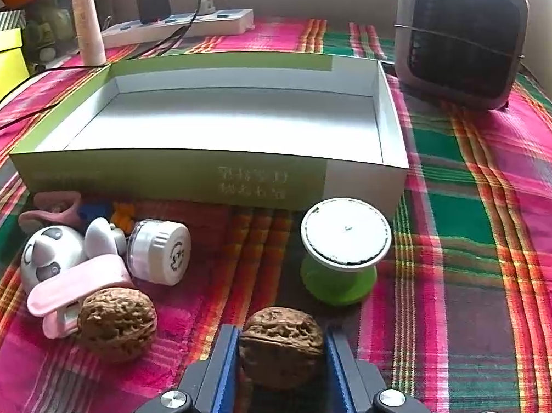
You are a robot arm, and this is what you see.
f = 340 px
The straight-line distance between the pink clip @ (x=78, y=291) and the walnut @ (x=280, y=348) is 82 millimetres.
To fit around the green-and-white spool, the fingers should spread 30 millimetres.
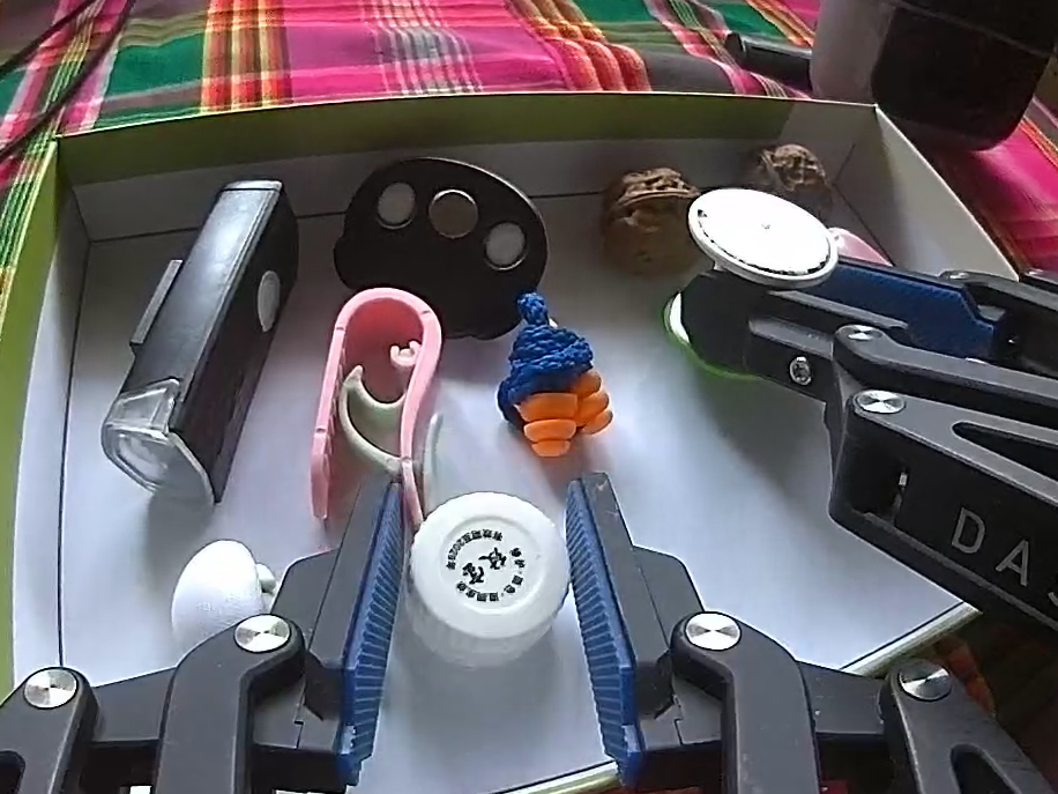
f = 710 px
The straight-line distance between the black light @ (x=218, y=339) and the white knob @ (x=218, y=587) is 46 millimetres.
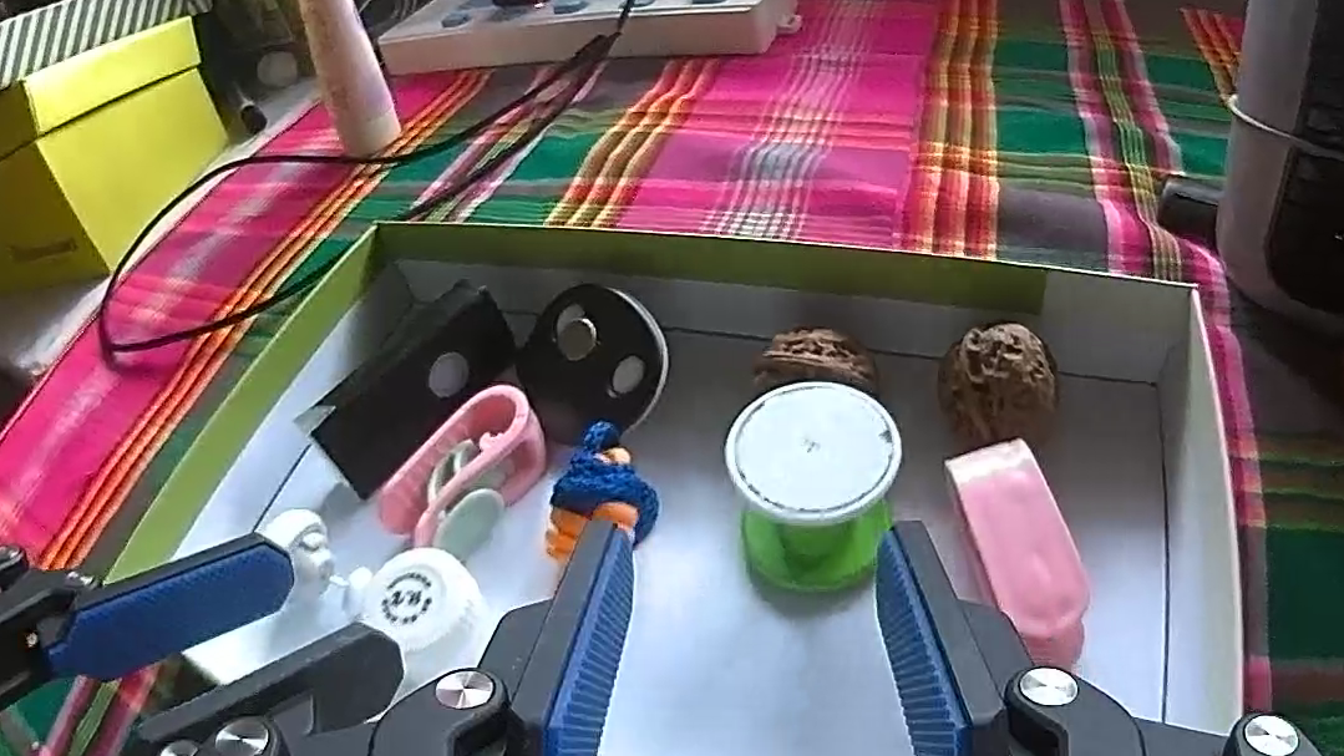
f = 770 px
The straight-line distance between the green spool @ (x=812, y=492) and the pink bar @ (x=1015, y=554) is 40 millimetres.
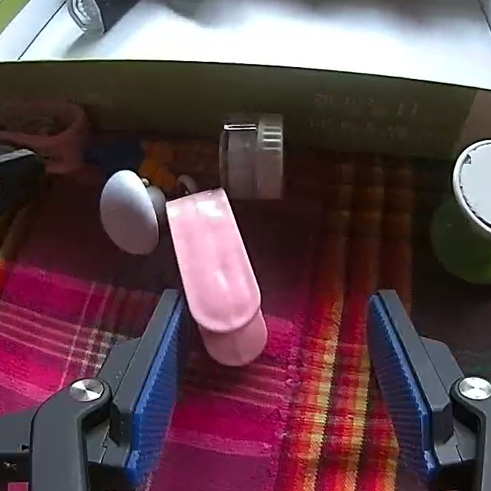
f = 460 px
The straight-line distance between the small white jar @ (x=255, y=156) and the pink clip @ (x=216, y=276) is 38 millimetres.
